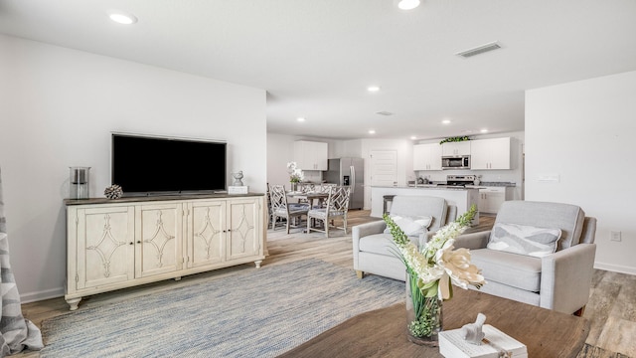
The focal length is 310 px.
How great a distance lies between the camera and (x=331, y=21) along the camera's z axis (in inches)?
98.2

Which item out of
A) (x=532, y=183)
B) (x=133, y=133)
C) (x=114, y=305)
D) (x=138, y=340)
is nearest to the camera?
(x=138, y=340)

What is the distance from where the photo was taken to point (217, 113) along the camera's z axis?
4.05 metres

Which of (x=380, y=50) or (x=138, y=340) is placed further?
(x=380, y=50)

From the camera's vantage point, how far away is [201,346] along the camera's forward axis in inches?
84.6

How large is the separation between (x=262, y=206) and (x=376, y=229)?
144 cm

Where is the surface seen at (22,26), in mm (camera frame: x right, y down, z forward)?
(-2499, -1290, 2635)

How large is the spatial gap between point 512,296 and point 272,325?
6.16 feet

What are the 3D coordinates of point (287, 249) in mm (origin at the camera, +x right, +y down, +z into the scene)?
(-479, 1107, 4926)

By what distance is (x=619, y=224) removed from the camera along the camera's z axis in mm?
3863

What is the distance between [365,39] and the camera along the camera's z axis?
284cm

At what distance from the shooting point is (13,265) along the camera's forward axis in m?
2.84

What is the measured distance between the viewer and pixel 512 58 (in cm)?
326

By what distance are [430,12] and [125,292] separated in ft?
12.3

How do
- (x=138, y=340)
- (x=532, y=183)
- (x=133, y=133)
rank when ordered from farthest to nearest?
(x=532, y=183) → (x=133, y=133) → (x=138, y=340)

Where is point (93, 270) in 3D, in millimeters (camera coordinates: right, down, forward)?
(-2025, 831, 2816)

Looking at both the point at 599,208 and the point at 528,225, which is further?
the point at 599,208

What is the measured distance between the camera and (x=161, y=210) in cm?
321

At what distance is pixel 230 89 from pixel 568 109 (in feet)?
14.8

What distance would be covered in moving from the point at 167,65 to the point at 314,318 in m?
3.11

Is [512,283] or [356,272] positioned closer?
[512,283]

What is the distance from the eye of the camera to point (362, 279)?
351 cm

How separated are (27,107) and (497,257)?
4.42 metres
